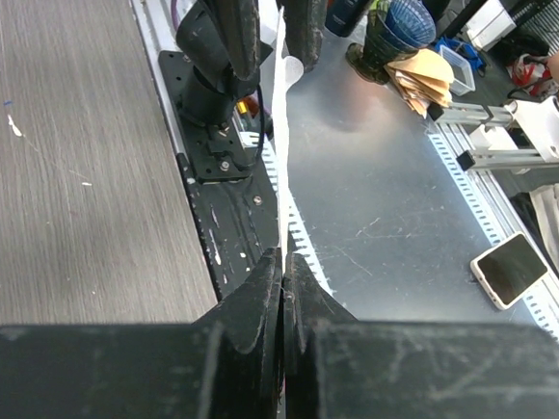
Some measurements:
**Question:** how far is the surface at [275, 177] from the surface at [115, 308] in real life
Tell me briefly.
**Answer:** roughly 246 millimetres

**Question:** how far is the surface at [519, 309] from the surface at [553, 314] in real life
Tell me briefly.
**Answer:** roughly 80 millimetres

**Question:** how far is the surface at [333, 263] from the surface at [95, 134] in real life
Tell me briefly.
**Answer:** roughly 301 millimetres

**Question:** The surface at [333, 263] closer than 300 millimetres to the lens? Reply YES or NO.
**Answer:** NO.

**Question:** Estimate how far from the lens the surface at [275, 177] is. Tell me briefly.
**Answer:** It's roughly 524 millimetres from the lens.

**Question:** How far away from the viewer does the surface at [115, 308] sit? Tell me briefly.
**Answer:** Maybe 362 millimetres.

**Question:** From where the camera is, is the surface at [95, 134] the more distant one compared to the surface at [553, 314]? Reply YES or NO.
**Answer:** NO.

